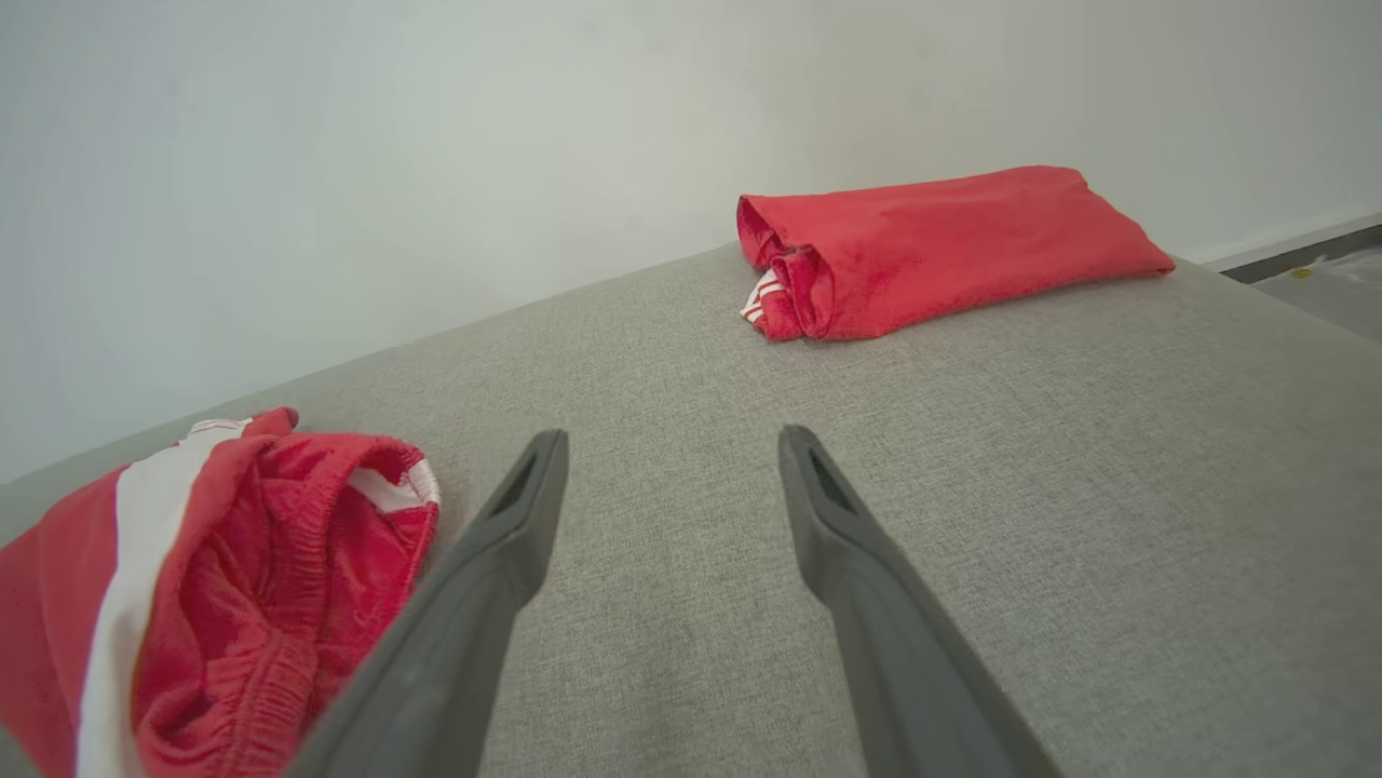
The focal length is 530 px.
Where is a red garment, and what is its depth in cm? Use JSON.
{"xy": [899, 255], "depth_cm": 28.4}
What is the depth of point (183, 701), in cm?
12.8
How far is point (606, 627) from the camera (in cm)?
18.0
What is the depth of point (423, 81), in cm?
48.3
